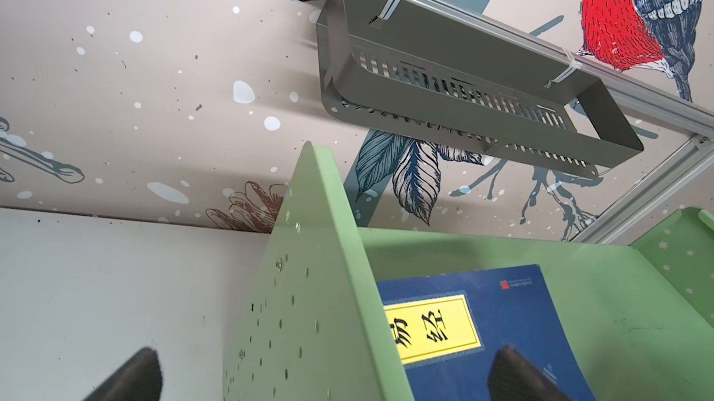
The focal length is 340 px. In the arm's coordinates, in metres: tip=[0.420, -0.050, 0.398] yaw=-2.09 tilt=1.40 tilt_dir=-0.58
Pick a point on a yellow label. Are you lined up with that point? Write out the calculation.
Yellow label: pixel (432, 325)
Going straight down, the gripper lands: below the image
Gap right in the image ≈ 0.101 m
Gap up in the image ≈ 0.069 m
Image right, in the arm's axes = (cos(yaw), sin(yaw)) = (cos(-2.09), sin(-2.09)) = (-0.496, -0.868)
Image up, in the arm's axes = (-sin(yaw), cos(yaw)) = (0.868, -0.496)
Move = gap right * image right + gap up * image up = 0.101 * (-0.496, -0.868) + 0.069 * (0.868, -0.496) = (0.010, -0.122) m
Target = tip + move = (0.420, -0.050) + (0.010, -0.122) = (0.430, -0.172) m
Distance to move = sqrt(0.010^2 + (-0.122)^2) = 0.122 m
Lined up (within 0.02 m)? 0.122 >= 0.02, so no
